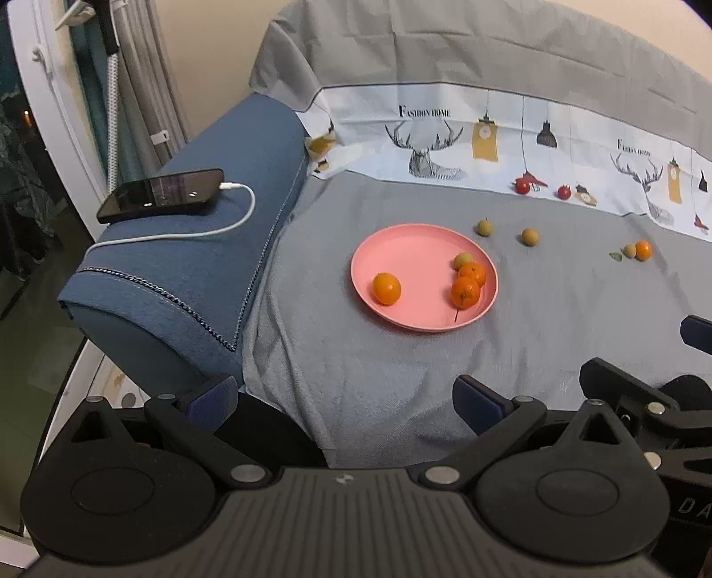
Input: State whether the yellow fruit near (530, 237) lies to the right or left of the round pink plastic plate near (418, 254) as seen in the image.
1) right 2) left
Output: 1
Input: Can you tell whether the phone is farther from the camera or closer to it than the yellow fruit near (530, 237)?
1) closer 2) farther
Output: 1
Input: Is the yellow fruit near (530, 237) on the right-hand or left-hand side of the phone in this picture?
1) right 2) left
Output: 1
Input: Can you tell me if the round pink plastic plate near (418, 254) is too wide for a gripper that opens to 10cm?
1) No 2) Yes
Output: 2
